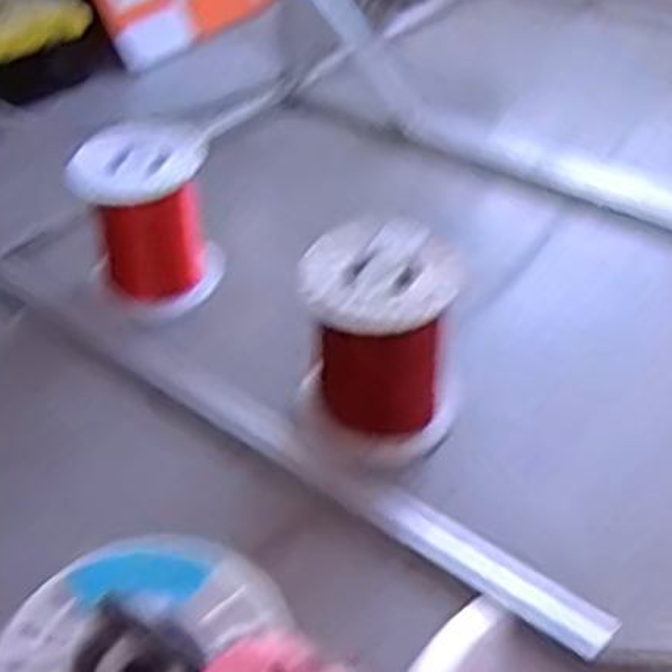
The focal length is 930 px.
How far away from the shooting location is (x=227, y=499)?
1181 millimetres

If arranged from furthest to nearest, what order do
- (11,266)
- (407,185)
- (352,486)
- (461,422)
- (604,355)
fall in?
(407,185) > (11,266) > (604,355) > (461,422) > (352,486)

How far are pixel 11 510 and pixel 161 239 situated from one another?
45.4 centimetres

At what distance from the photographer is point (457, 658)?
0.437 meters

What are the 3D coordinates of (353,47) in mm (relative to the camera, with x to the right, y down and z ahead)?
(37, -606, 1951)

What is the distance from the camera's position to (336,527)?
1.133m

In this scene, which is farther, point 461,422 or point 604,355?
point 604,355

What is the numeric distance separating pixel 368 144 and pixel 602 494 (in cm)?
84.5

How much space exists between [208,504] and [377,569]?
22.7 centimetres

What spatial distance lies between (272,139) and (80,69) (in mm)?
553

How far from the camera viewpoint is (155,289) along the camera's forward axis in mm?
1446

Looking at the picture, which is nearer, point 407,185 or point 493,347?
point 493,347

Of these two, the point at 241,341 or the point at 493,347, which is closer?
the point at 493,347

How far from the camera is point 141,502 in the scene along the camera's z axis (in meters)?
1.193

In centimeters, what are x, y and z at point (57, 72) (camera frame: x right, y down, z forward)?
(-60.9, -57.6, 197.0)

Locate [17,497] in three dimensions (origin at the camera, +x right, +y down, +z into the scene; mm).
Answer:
(-415, 212, 1197)

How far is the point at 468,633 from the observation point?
45.3 cm

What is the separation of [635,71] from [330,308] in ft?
4.387

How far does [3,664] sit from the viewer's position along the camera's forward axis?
530 millimetres

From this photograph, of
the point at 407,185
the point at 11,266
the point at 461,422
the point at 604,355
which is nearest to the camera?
the point at 461,422

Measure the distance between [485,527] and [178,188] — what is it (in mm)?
628

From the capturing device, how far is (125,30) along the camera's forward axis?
2003mm

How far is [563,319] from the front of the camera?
1431 millimetres
